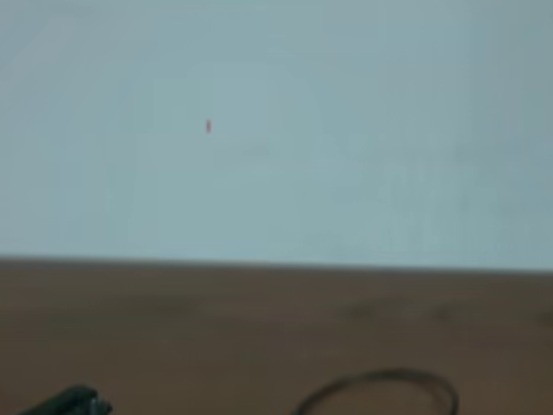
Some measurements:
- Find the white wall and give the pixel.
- <378, 103>
